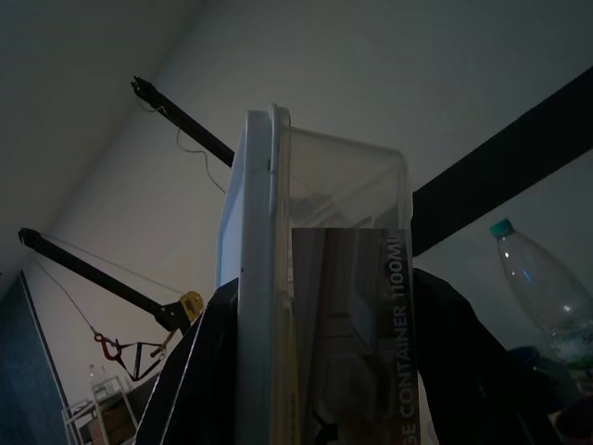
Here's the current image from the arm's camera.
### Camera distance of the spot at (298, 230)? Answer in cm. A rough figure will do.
It's roughly 9 cm from the lens.

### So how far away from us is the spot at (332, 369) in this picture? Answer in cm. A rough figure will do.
8 cm from the camera.

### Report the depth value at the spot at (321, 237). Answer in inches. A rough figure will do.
That's 4 in.

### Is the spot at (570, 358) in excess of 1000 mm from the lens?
No

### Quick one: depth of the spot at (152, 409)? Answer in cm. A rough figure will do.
The depth is 6 cm.

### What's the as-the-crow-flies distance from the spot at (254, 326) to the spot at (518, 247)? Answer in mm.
Close to 558 mm.

